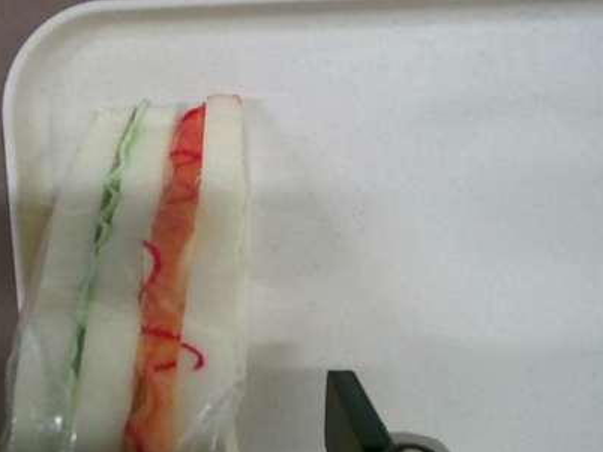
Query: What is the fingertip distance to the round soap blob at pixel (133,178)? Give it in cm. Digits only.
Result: Not found.
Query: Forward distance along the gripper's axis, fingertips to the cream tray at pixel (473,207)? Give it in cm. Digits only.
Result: 3.0
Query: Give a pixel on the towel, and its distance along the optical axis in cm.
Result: Towel not visible.
